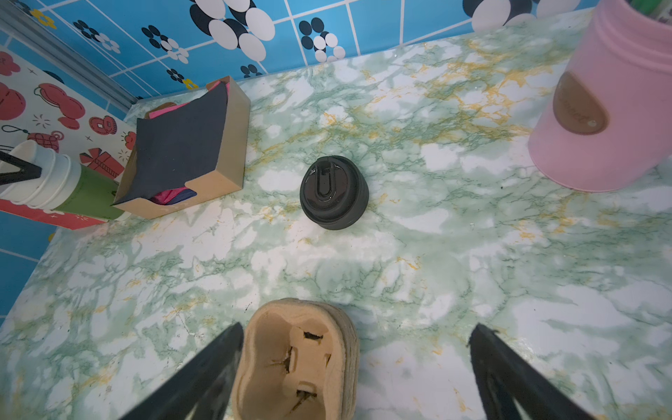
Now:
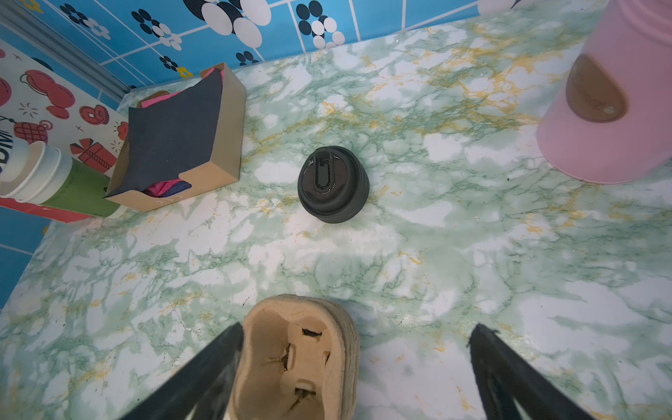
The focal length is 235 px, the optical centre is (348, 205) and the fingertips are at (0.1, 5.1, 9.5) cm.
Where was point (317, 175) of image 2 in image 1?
[318, 184]
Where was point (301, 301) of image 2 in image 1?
[303, 304]
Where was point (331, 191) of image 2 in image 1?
[332, 199]
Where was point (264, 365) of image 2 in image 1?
[266, 367]
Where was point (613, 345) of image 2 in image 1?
[603, 347]
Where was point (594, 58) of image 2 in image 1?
[576, 76]
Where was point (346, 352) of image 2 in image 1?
[347, 354]
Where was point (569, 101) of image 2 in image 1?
[556, 114]
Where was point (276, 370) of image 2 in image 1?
[278, 373]
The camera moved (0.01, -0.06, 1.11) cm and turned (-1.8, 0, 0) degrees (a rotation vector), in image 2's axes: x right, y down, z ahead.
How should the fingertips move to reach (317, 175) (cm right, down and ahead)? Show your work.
Match in image 1: (318, 184)
Lens distortion: small
With the camera's turn undone = (318, 184) rotated by (1.8, 0, 0) degrees = (318, 177)
Parallax in y = 177 - 175 = 2 px, too small to triangulate
Depth ~ 28.7 cm
Right of the camera ~ -3.8 cm
Down from the camera ~ -3.4 cm
From the fingertips = (right, down, depth) - fingertips = (-3.8, -3.4, 28.7) - (0.1, 5.1, 9.5) = (-3.9, -8.5, 19.2) cm
Between the fingers? no
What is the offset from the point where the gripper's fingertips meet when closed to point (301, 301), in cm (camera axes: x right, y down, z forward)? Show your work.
Match in image 1: (303, 304)
Lens distortion: small
With the camera's turn undone = (303, 304) rotated by (1.8, 0, 0) degrees = (304, 295)
Parallax in y = 295 - 301 = -6 px, too small to triangulate
Depth ~ 19.8 cm
Right of the camera ~ -4.0 cm
Down from the camera ~ 7.6 cm
From the fingertips = (right, down, depth) - fingertips = (-4.0, 7.6, 19.8) - (0.1, 5.1, 9.5) = (-4.1, 2.5, 10.3) cm
Between the fingers? no
